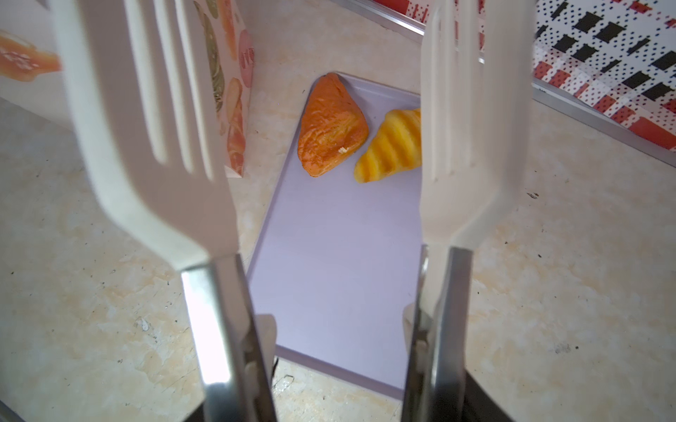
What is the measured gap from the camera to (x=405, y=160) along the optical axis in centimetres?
31.3

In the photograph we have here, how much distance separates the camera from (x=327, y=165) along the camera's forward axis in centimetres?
32.8

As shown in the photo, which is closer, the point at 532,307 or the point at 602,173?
the point at 532,307

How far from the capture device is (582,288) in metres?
0.317

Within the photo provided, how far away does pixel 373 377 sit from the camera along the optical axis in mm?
296

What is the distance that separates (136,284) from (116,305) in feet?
0.112

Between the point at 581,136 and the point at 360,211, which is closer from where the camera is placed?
the point at 360,211

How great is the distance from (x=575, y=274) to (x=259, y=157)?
468mm

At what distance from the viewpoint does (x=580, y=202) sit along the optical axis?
33.9 centimetres

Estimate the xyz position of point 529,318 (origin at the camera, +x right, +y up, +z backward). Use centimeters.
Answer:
(24.4, -13.8, -31.0)

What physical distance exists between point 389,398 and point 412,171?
0.278 m

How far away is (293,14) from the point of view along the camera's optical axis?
0.403 metres

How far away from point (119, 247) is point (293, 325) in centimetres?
26.6

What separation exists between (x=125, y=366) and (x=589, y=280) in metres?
0.620

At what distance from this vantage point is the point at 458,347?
64mm

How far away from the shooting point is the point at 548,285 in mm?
318

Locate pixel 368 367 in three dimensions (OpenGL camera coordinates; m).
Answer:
(0.033, -0.190, -0.297)

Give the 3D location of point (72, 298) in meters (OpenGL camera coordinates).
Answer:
(-0.365, -0.116, -0.319)

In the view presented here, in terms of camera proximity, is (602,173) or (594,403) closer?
(594,403)

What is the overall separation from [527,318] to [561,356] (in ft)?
0.187

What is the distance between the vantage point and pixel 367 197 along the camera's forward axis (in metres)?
0.336
